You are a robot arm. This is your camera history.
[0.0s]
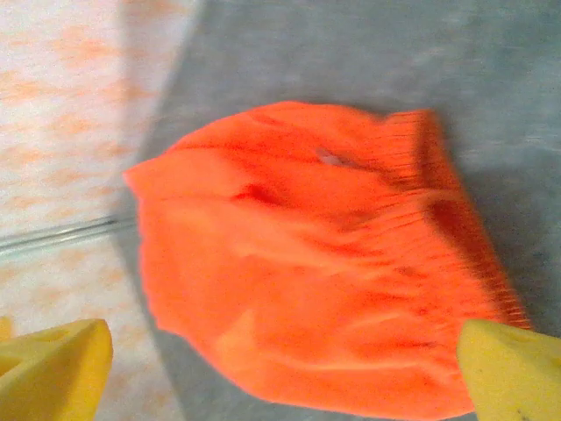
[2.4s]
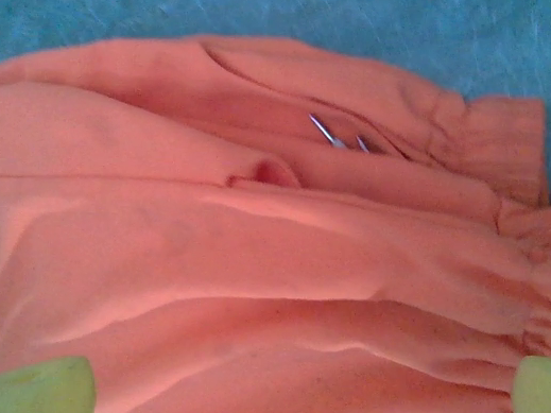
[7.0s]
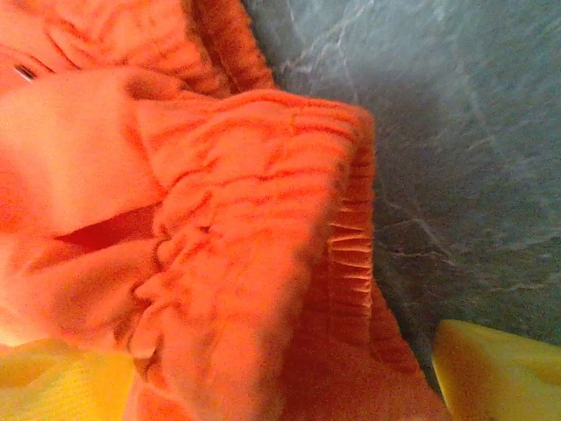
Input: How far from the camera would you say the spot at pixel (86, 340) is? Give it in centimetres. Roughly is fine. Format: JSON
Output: {"result_cm": 7}
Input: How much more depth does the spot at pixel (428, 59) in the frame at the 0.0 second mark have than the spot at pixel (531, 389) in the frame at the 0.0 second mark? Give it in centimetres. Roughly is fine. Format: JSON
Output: {"result_cm": 14}
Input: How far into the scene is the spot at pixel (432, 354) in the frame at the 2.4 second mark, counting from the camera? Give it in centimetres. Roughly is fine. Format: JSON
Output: {"result_cm": 15}
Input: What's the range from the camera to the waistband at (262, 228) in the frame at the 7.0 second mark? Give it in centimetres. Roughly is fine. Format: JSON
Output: {"result_cm": 7}
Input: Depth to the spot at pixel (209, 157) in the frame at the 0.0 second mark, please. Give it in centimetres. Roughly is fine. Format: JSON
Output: {"result_cm": 33}
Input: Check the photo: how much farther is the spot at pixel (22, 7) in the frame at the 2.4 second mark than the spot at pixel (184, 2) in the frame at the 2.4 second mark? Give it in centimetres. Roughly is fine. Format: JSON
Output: {"result_cm": 7}
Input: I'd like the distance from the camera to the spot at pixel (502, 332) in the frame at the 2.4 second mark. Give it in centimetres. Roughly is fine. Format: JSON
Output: {"result_cm": 13}
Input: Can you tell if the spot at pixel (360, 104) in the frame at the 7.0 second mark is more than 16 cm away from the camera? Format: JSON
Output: {"result": false}
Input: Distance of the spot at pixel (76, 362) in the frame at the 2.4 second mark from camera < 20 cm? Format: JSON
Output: {"result": true}
